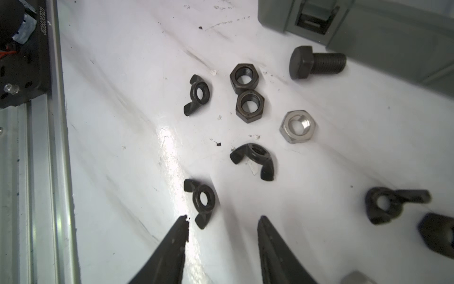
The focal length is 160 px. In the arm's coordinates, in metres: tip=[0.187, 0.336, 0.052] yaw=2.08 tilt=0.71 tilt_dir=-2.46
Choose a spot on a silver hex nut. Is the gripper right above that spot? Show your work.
Silver hex nut: pixel (298, 126)
Going straight down, the gripper lands at: (226, 209)
Error right in the picture ~ 0.064 m
Error up in the picture ~ 0.064 m
Picture right, in the arm's axes = (cos(yaw), sin(yaw)) = (cos(2.08), sin(2.08)) = (-0.487, 0.873)
Picture up, in the arm's axes = (-sin(yaw), cos(yaw)) = (-0.873, -0.487)
Move = error right * picture right + error up * picture up = 0.064 * (-0.487, 0.873) + 0.064 * (-0.873, -0.487) = (-0.087, 0.025) m
Goal = tip + move = (0.187, 0.336) + (-0.087, 0.025) = (0.100, 0.361) m
Length of the move = sqrt((-0.087)**2 + 0.025**2) = 0.091 m
Lined up (within 0.02 m)? 0.091 >= 0.02, so no
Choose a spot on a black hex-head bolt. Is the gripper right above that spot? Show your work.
Black hex-head bolt: pixel (317, 64)
Going straight down, the gripper lands at: (226, 209)
Error right in the picture ~ 0.079 m
Error up in the picture ~ 0.108 m
Picture right, in the arm's axes = (cos(yaw), sin(yaw)) = (cos(2.08), sin(2.08)) = (-0.487, 0.873)
Picture up, in the arm's axes = (-sin(yaw), cos(yaw)) = (-0.873, -0.487)
Move = error right * picture right + error up * picture up = 0.079 * (-0.487, 0.873) + 0.108 * (-0.873, -0.487) = (-0.133, 0.016) m
Goal = tip + move = (0.187, 0.336) + (-0.133, 0.016) = (0.054, 0.352) m
Length of the move = sqrt((-0.133)**2 + 0.016**2) = 0.134 m
Lined up (within 0.02 m)? 0.134 >= 0.02, so no
